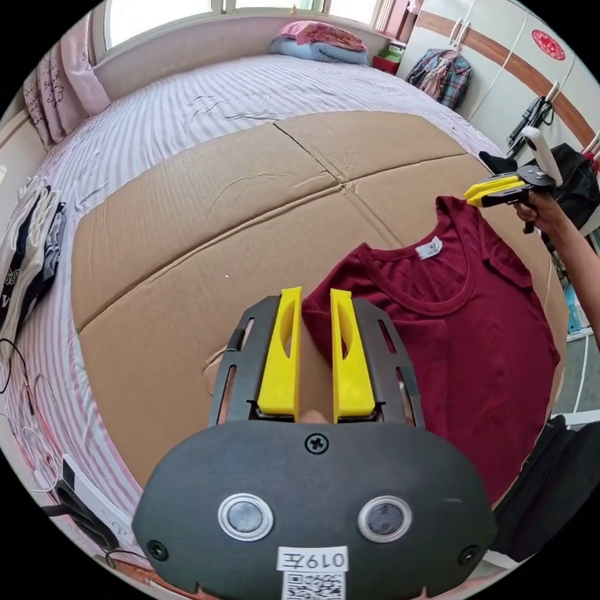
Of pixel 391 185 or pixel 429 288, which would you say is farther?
pixel 391 185

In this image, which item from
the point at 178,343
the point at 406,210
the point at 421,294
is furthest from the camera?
the point at 406,210

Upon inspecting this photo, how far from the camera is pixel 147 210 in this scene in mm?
323

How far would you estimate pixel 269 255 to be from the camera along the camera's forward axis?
1.019 ft

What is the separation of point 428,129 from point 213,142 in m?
0.895

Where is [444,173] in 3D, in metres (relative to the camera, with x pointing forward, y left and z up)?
(0.443, -0.457, 0.401)

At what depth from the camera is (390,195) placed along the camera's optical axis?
37.5 cm

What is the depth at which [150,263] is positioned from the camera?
0.292 m

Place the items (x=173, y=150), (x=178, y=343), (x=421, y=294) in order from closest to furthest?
(x=178, y=343) → (x=421, y=294) → (x=173, y=150)

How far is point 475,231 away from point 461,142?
827mm

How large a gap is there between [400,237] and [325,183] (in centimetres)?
19.0

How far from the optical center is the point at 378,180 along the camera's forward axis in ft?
1.272

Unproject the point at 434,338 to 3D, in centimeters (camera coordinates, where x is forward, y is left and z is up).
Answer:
(26.7, -21.2, -6.3)

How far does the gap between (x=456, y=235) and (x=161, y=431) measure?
2.237ft

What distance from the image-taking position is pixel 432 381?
0.825ft

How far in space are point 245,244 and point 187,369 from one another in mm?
213

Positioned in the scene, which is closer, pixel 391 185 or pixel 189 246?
pixel 189 246

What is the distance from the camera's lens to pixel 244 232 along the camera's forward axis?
0.320 m

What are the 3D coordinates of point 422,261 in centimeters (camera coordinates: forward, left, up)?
(31.9, -22.7, 7.1)

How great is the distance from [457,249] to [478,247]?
0.087 meters

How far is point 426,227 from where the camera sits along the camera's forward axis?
1.159 feet

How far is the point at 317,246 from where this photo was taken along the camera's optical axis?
0.322 m

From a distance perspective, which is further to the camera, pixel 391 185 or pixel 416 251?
pixel 391 185
